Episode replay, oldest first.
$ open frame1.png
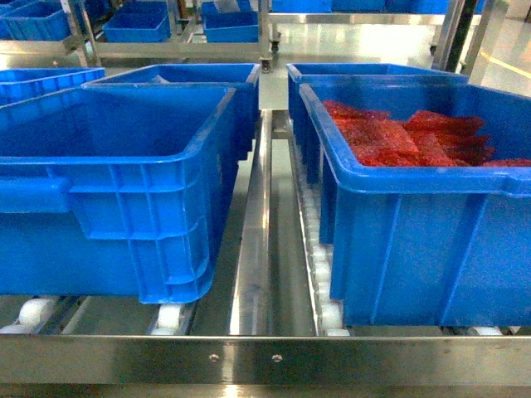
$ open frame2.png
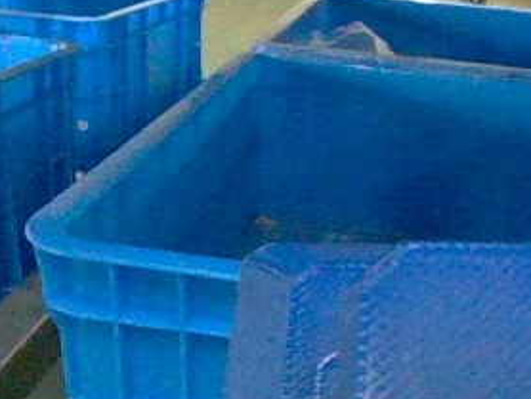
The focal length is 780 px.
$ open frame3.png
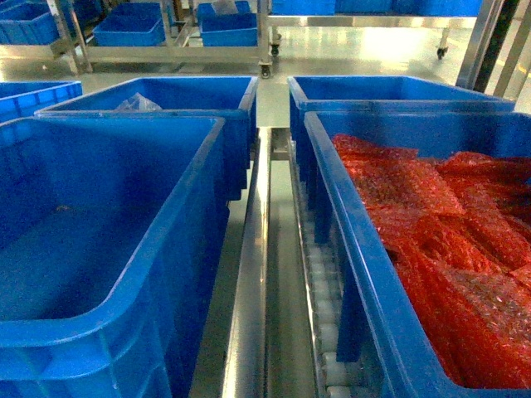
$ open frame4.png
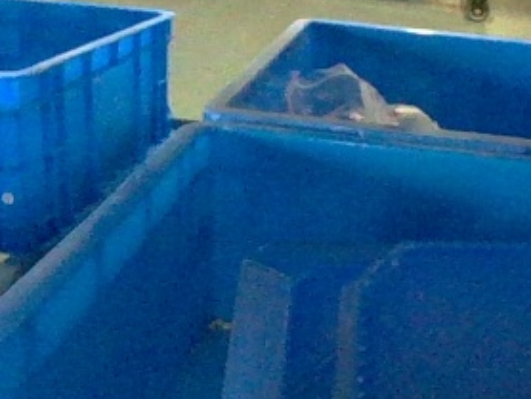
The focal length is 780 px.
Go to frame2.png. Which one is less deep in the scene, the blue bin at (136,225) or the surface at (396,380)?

surface at (396,380)

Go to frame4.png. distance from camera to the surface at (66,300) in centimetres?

33.6

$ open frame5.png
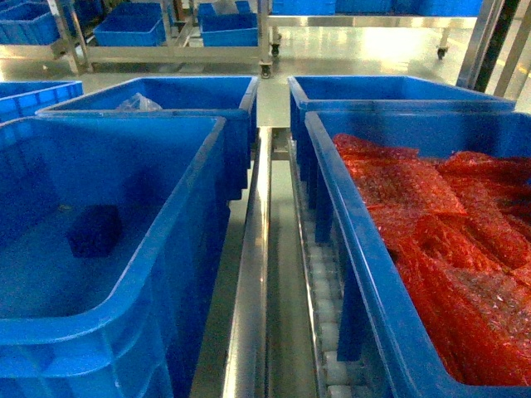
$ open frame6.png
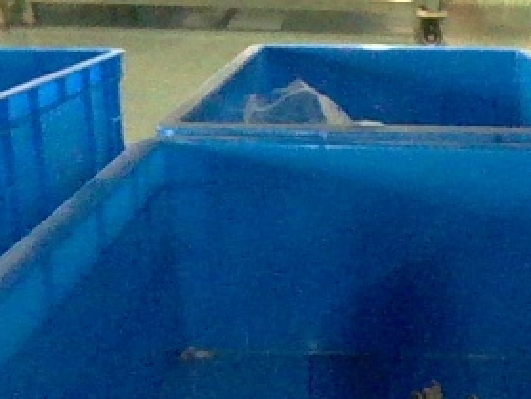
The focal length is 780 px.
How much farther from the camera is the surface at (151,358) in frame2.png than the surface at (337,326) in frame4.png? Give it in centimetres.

23.7

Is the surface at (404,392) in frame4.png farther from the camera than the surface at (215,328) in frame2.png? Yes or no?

No

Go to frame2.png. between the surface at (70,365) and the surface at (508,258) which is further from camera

surface at (70,365)

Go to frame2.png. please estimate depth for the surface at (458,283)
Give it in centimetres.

6.5

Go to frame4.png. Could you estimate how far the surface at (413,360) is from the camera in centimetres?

6.6

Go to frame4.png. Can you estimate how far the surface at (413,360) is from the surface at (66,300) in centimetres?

28.8

